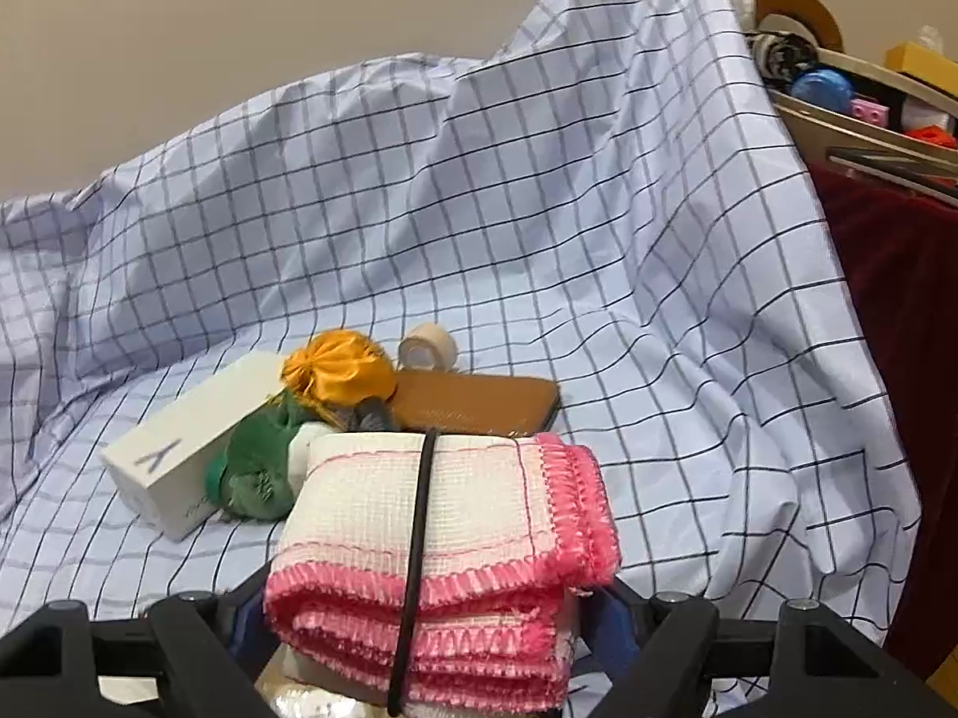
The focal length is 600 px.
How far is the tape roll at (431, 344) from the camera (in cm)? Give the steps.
Real size ≈ 5.0 cm
Edge pixels: (399, 344), (457, 348)
Size in the image = √((457 - 399)² + (348 - 344)²) = 58 px
Depth = focal length × real size / size in the image = 600 × 5.0 / 58 = 51.7 cm
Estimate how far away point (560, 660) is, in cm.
9.7
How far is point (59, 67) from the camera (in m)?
0.522
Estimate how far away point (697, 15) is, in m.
0.444
